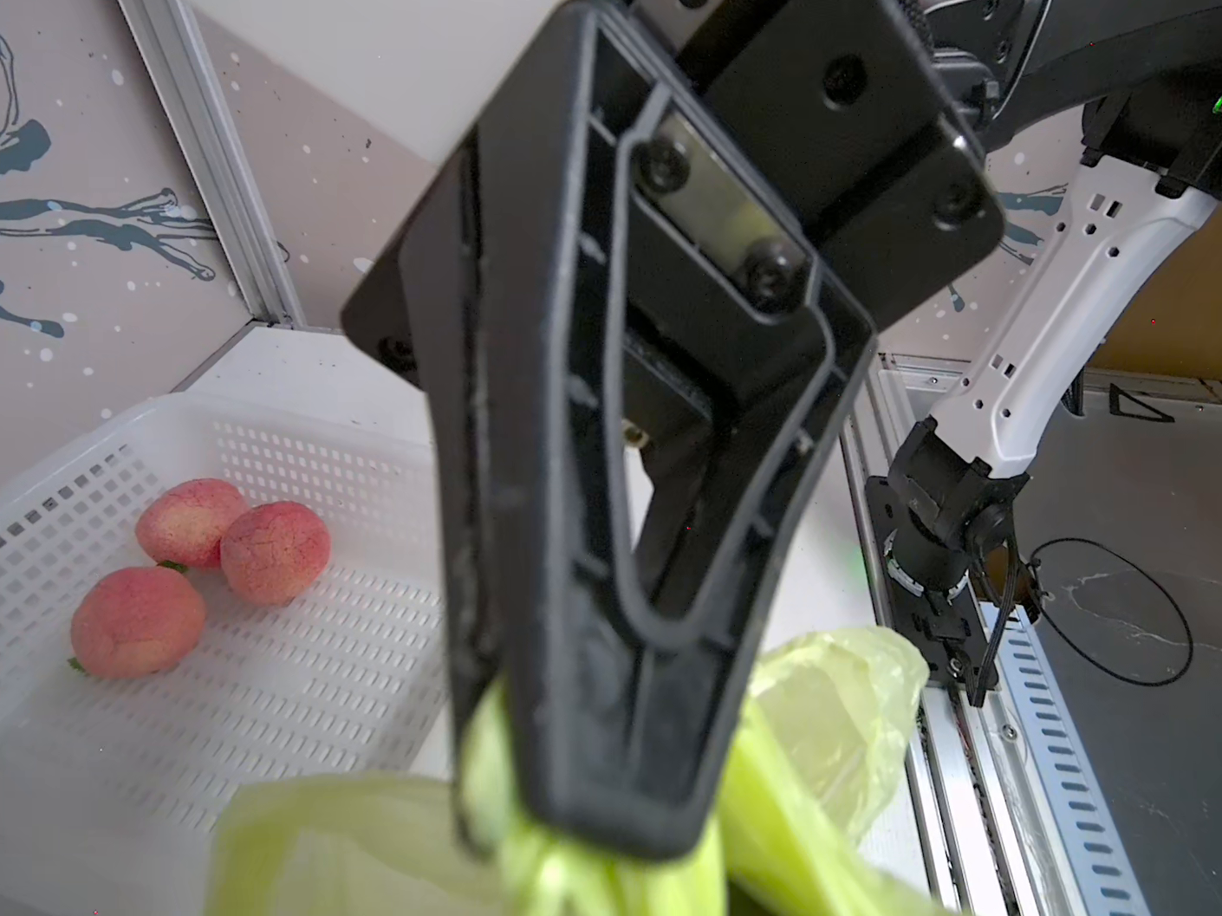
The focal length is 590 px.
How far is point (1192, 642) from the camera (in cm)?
49.2
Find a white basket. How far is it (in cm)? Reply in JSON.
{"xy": [94, 787], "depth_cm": 35.1}
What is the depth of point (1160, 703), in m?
0.451
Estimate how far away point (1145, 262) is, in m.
0.340
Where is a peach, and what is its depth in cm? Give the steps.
Location: (278, 545)
Edges: (246, 512), (302, 591)
Size in the image = √((302 - 246)² + (591 - 512)²) = 97 px
True size ≈ 6.6 cm
Distance = focal length × true size / size in the image = 590 × 6.6 / 97 = 40.1 cm
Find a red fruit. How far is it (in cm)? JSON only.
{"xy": [186, 520], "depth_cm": 42.3}
